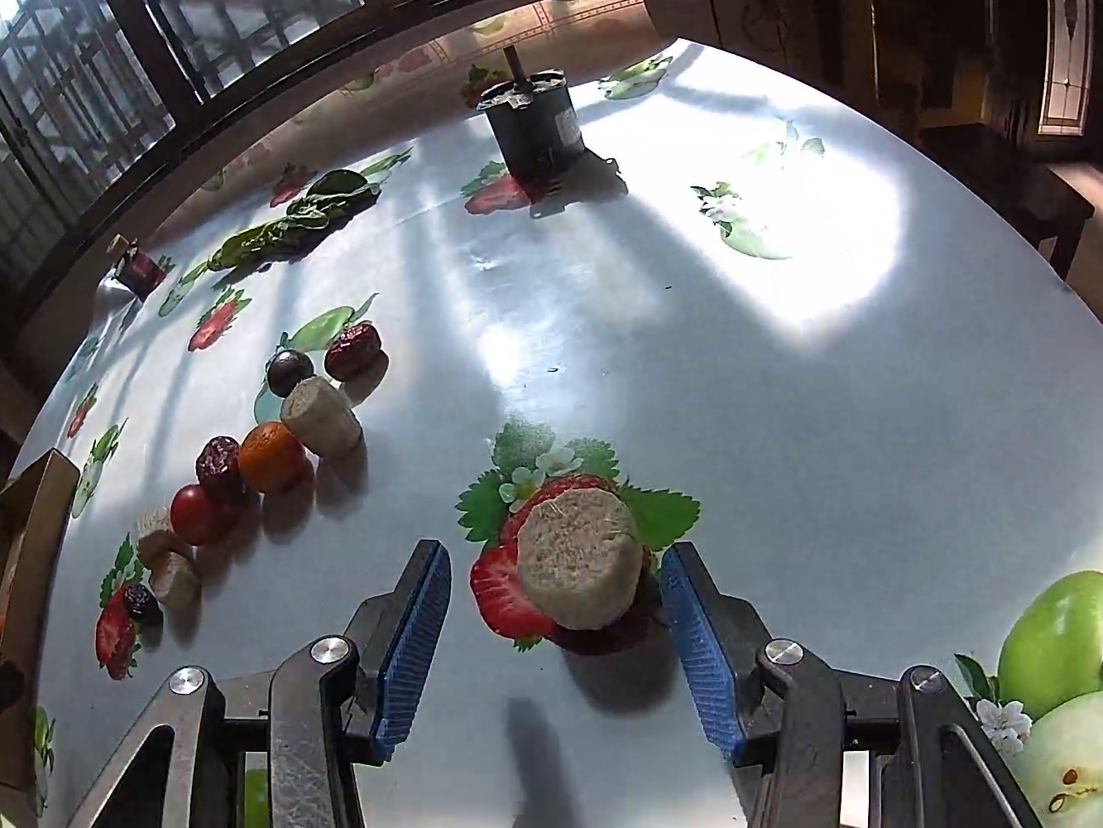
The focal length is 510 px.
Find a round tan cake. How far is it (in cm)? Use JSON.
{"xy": [581, 556], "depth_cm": 12.1}
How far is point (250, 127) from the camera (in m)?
0.96
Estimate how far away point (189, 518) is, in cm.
18.9
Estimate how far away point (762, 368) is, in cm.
17.2
